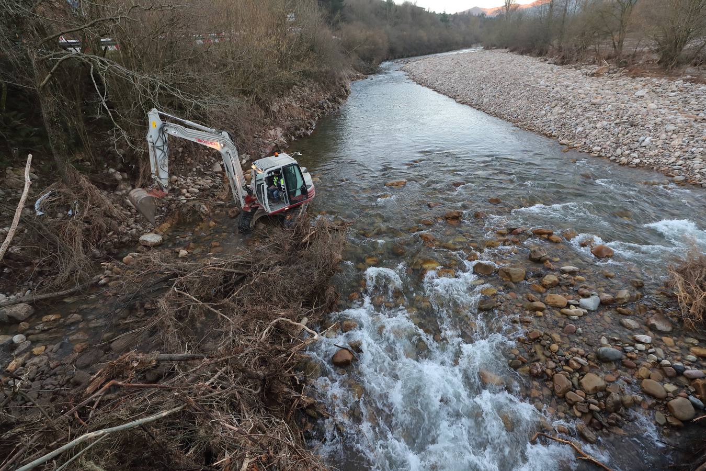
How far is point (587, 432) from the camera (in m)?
4.561
